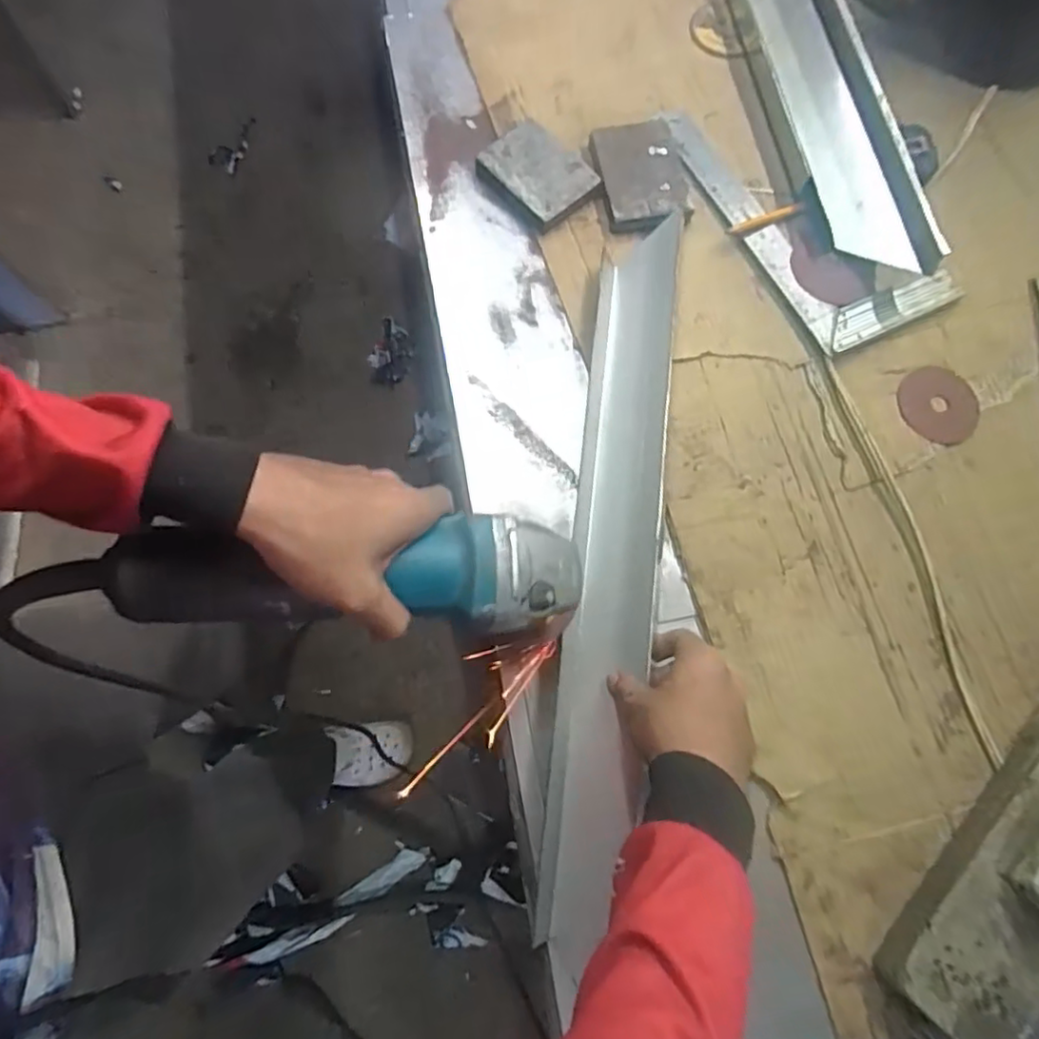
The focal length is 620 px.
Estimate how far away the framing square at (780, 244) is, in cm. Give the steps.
Opposite edges: (663, 116), (960, 296)
True span ≈ 32.5 cm
Span in pixels = √((960 - 663)² + (296 - 116)²) = 347 px
Depth = focal length × true span / span in pixels = 620 × 32.5 / 347 = 58.1 cm
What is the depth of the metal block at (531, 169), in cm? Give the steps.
Opposite edges: (499, 137), (575, 209)
True span ≈ 9.8 cm
Span in pixels = √((575 - 499)² + (209 - 137)²) = 105 px
Depth = focal length × true span / span in pixels = 620 × 9.8 / 105 = 57.9 cm
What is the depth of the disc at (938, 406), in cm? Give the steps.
Opposite edges: (897, 406), (979, 406)
True span ≈ 7.2 cm
Span in pixels = 979 - 897 = 82 px
Depth = focal length × true span / span in pixels = 620 × 7.2 / 82 = 54.4 cm
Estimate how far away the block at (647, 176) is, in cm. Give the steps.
Opposite edges: (625, 124), (654, 227)
True span ≈ 10.0 cm
Span in pixels = √((654 - 625)² + (227 - 124)²) = 107 px
Depth = focal length × true span / span in pixels = 620 × 10.0 / 107 = 57.9 cm
